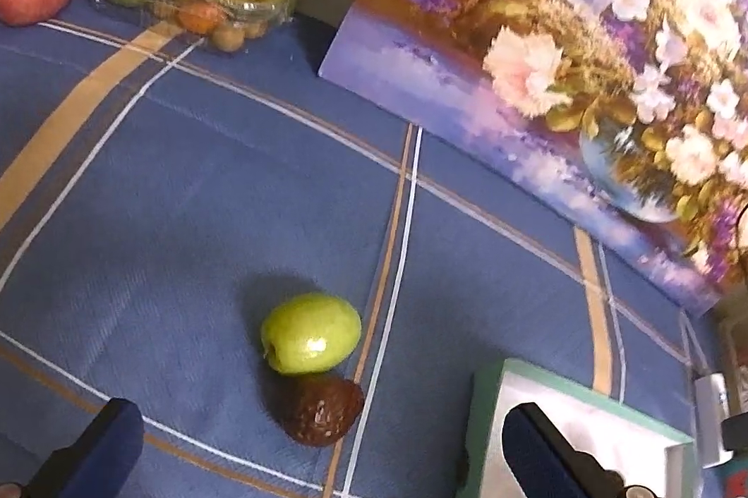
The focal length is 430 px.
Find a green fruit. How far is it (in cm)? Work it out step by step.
Pixel: (310, 333)
Opposite edges: (261, 340), (361, 326)
Apparent size = sqrt((361 - 261)^2 + (340 - 326)^2) = 101 px
True size: about 4.9 cm
Distance = focal length * true size / apparent size = 430 * 4.9 / 101 = 20.9 cm
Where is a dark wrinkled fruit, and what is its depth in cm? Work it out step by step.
Pixel: (325, 407)
Opposite edges: (314, 445), (333, 375)
Apparent size = sqrt((333 - 314)^2 + (445 - 375)^2) = 73 px
True size: about 3.4 cm
Distance = focal length * true size / apparent size = 430 * 3.4 / 73 = 20.0 cm
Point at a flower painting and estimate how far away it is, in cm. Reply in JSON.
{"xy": [572, 3], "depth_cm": 24.6}
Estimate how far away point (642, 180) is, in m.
0.333
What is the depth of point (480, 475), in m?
0.197
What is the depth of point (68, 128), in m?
0.228
